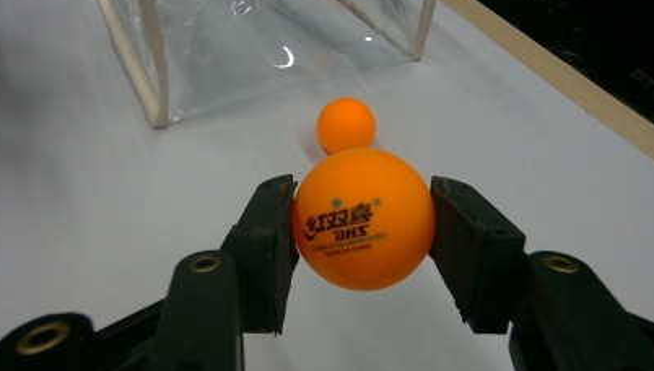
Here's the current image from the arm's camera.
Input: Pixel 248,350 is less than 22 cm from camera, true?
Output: yes
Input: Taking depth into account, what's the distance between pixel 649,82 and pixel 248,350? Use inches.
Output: 80.8 in
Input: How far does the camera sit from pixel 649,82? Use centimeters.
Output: 151.4 cm
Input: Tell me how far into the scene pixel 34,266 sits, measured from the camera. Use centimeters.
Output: 17.9 cm
